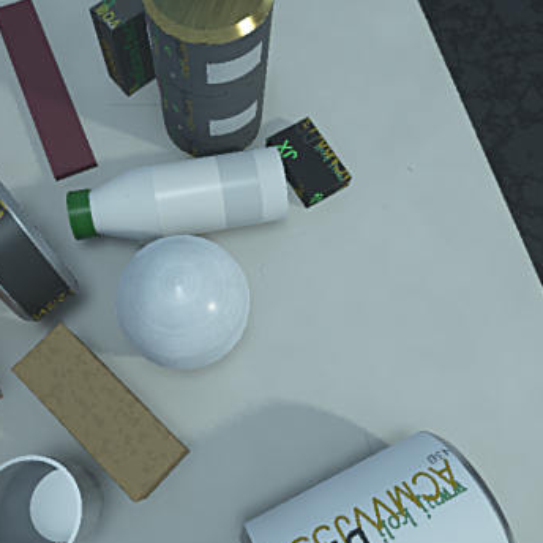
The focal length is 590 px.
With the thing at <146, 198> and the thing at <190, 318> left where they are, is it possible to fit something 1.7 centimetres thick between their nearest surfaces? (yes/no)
no
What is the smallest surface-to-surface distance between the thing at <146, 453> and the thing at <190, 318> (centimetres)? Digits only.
1.7
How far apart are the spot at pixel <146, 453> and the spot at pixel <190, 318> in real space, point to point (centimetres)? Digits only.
7.0
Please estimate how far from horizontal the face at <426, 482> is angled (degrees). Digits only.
32
